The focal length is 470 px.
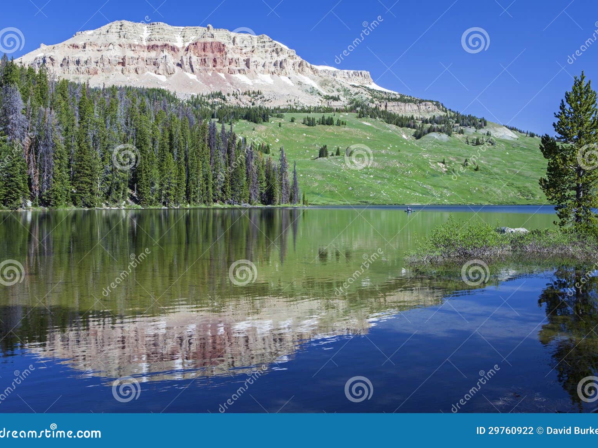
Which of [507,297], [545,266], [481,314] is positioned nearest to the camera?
[481,314]

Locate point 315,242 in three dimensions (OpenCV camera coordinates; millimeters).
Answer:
(1960, 2292, 56210)

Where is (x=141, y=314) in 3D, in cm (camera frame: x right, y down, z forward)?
(-715, 412, 2122)

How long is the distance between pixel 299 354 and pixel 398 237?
50129mm

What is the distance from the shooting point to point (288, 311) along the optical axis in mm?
22143

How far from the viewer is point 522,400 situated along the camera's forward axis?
490 inches

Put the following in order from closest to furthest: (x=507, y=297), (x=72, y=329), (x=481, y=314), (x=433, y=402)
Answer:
(x=433, y=402) → (x=72, y=329) → (x=481, y=314) → (x=507, y=297)

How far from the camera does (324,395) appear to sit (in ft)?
41.0

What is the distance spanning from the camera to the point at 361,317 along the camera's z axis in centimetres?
2119

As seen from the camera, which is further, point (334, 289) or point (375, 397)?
point (334, 289)

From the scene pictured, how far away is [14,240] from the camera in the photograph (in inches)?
1965

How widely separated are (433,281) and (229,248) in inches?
926

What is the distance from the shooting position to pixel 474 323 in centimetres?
2031

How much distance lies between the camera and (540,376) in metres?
14.2

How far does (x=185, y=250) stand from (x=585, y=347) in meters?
35.5

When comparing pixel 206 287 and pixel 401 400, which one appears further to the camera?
pixel 206 287

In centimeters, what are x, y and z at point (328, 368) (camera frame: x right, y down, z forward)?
(92, 451, 1457)

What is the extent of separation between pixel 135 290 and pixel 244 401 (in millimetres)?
16456

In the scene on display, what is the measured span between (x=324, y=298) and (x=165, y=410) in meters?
14.7

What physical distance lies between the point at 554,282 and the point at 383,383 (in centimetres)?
2182

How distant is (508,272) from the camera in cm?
3402

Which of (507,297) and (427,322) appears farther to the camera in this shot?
(507,297)

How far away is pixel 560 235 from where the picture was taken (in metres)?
42.7
